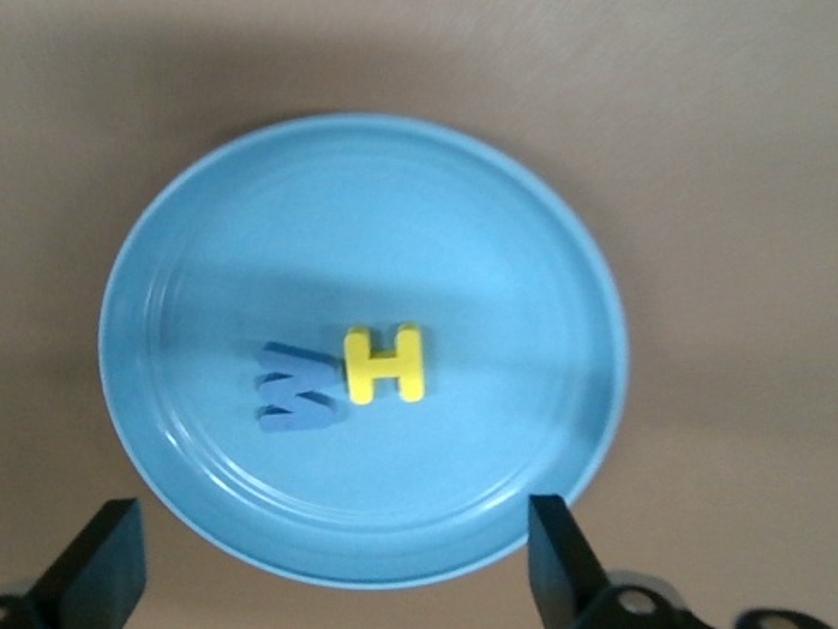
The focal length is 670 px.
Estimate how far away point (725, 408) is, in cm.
27.6
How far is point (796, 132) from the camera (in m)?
0.238
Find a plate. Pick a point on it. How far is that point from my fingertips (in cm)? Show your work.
Where the fingertips would meet: pixel (337, 506), depth ~ 16.4 cm
Plate: pixel (516, 245), depth ~ 24.7 cm
Ahead = object depth - fingertip depth = 24.7 - 16.4 = 8.3 cm
Right of the fingertips ~ 6.1 cm
Down from the fingertips ~ -6.7 cm
Distance = sqrt(ahead**2 + right**2 + down**2) = sqrt(8.3**2 + 6.1**2 + (-6.7)**2) = 12.3 cm
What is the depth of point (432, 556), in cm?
28.1
